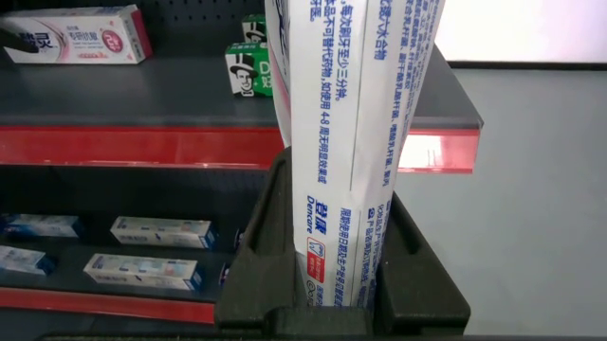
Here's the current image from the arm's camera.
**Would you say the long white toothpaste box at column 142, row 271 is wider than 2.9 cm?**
yes

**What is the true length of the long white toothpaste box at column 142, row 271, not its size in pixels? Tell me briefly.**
About 23.9 cm, I think.

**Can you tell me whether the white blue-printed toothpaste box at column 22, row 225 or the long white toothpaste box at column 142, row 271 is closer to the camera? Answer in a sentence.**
That's the long white toothpaste box.

